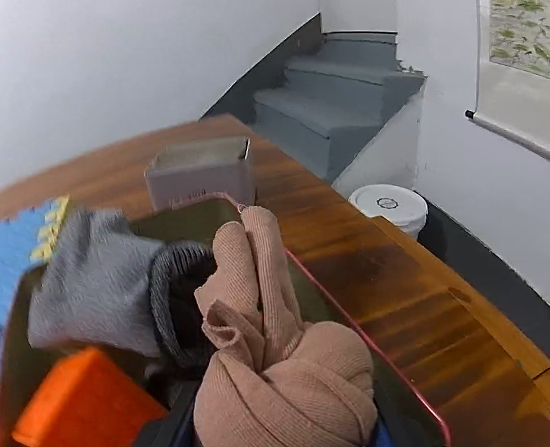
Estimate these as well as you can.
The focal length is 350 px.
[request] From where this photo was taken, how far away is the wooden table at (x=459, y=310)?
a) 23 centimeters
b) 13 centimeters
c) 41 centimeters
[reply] a) 23 centimeters
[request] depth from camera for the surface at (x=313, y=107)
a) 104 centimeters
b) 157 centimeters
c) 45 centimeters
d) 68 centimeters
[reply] b) 157 centimeters
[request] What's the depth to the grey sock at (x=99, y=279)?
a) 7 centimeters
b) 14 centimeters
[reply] b) 14 centimeters
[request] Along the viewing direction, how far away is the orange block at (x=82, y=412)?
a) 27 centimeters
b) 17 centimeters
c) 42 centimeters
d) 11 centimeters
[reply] d) 11 centimeters
